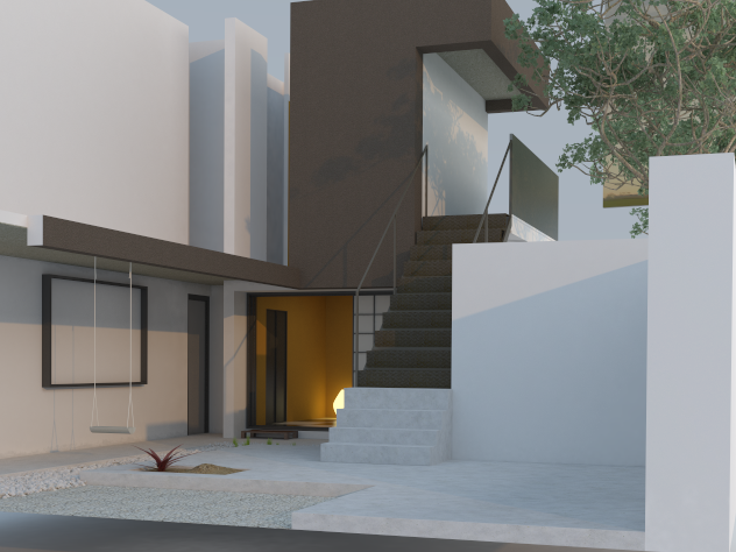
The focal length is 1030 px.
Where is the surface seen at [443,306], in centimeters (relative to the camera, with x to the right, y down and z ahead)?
(88, 36, 1197)

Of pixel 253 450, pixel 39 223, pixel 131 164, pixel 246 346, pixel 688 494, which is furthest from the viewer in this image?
pixel 246 346

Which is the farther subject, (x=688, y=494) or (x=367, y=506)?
(x=367, y=506)

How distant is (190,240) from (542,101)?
226 inches

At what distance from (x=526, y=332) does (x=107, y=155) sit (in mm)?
5972

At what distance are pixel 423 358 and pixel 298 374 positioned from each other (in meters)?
5.37

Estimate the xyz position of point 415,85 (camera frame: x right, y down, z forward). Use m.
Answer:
(0.61, -2.40, 13.35)

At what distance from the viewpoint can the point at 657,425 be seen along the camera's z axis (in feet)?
19.7

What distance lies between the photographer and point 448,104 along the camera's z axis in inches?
580

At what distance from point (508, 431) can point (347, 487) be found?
2.55 meters

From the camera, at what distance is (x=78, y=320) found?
1250 centimetres

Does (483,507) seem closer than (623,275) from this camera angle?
Yes

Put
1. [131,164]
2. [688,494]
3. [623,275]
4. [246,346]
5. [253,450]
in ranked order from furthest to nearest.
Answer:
[246,346] → [131,164] → [253,450] → [623,275] → [688,494]

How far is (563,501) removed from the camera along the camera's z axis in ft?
24.0

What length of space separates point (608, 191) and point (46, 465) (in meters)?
17.2

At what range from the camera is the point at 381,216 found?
13.4 m

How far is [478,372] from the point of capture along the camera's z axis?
34.6 ft

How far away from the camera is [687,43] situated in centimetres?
1046

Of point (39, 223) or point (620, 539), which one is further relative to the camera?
point (39, 223)

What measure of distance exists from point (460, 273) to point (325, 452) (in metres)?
2.32

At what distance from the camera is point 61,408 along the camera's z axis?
39.9ft

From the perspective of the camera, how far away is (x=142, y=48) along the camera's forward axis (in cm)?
1406

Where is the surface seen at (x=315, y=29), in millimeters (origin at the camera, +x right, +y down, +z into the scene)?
(-677, -3199, 13918)
